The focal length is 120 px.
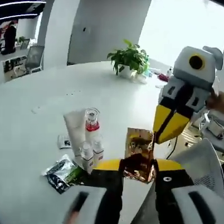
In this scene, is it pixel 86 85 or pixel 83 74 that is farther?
pixel 83 74

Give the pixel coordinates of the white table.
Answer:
[19,133]

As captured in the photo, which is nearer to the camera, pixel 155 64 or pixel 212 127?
pixel 212 127

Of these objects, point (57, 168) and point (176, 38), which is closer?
point (57, 168)

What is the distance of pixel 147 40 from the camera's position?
2.121m

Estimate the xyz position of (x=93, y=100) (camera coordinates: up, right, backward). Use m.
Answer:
(0.064, -0.108, -0.669)

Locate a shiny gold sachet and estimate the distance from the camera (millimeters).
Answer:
(138, 158), 108 millimeters

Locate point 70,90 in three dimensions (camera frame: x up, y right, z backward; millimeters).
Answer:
(132, -277, -721)

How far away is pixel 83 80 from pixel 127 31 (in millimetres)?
2134

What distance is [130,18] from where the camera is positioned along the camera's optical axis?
2.068 meters

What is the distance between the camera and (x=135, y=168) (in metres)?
0.107

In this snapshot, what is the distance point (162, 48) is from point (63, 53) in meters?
2.423

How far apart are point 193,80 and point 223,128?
146.8 centimetres

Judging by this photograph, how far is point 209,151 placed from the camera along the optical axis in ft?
0.721

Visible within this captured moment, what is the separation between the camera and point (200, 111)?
0.136 m

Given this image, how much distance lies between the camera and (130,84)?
990 mm

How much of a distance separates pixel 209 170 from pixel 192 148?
106 millimetres

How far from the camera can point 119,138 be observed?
46.5 cm

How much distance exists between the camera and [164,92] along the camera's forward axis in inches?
6.55
